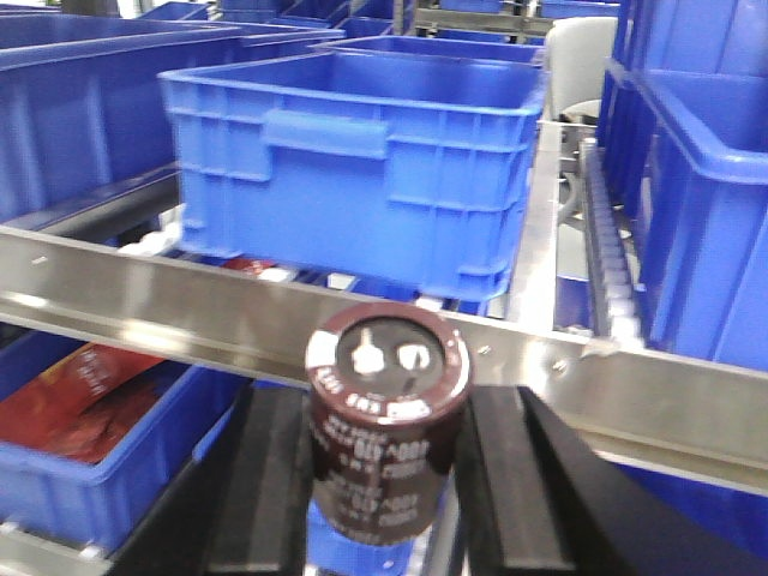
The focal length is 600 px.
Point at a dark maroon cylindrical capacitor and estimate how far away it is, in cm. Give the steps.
Location: (388, 363)
Opposite edges: (384, 302), (399, 540)
Span in the image = sqrt((399 - 384)^2 + (540 - 302)^2) = 238 px
Actual span: about 4.6 cm
Depth = focal length * actual span / span in the image = 600 * 4.6 / 238 = 11.6 cm
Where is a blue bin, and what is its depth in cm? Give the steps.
Location: (377, 177)
Opposite edges: (175, 133), (525, 186)
Span in the image = sqrt((525 - 175)^2 + (186 - 133)^2) = 354 px
Actual span: about 30.6 cm
Depth = focal length * actual span / span in the image = 600 * 30.6 / 354 = 51.9 cm
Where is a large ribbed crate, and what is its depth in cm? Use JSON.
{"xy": [702, 264], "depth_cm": 41.8}
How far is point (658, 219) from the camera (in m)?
0.497
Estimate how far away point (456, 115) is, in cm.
44.3
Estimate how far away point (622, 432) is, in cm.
46.6
